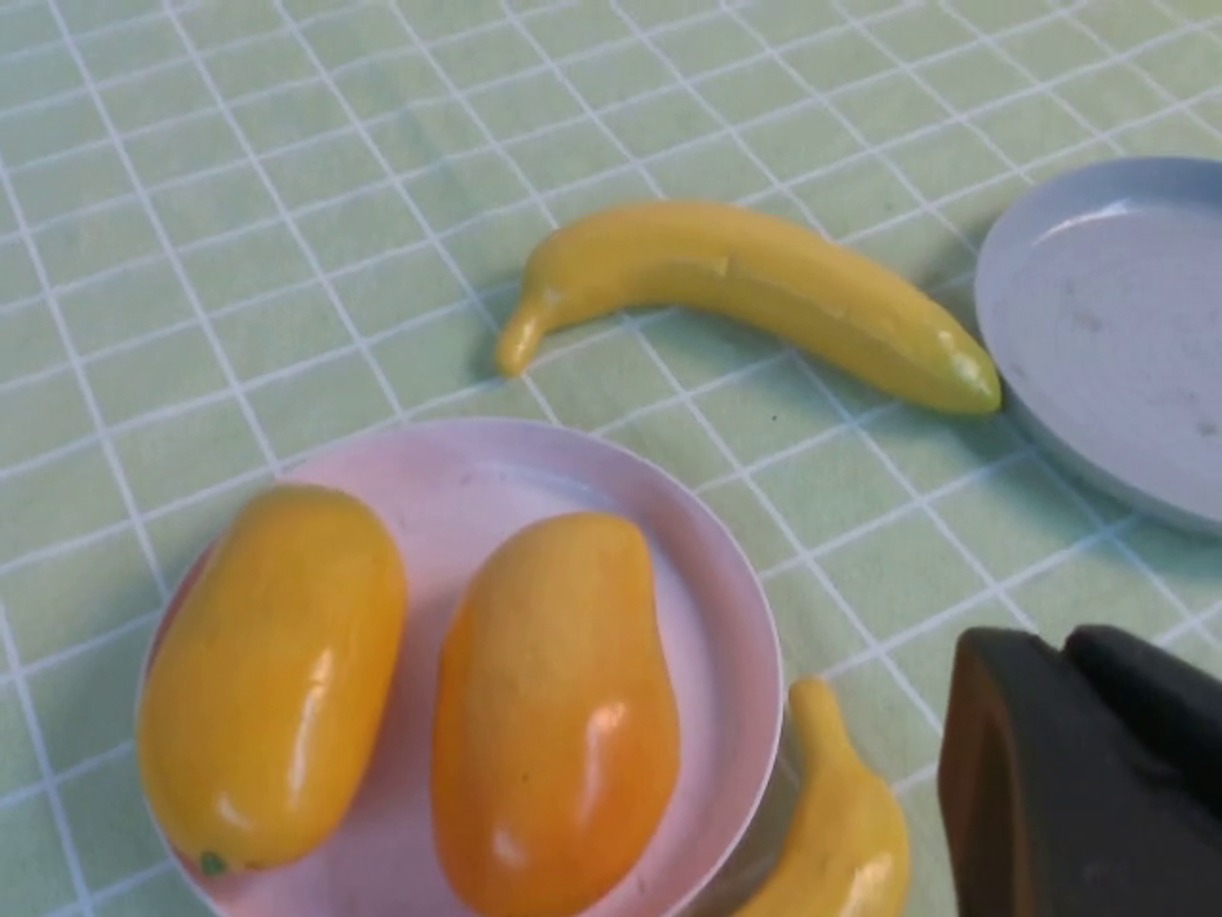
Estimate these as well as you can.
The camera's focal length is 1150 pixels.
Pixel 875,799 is 0.03 meters above the work surface.
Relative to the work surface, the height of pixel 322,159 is 0.00 meters.
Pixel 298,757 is 0.06 meters above the work surface.
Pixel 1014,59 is 0.00 meters above the work surface.
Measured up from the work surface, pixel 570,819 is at 0.06 meters.
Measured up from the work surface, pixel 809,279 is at 0.04 meters.
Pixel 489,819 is 0.06 meters above the work surface.
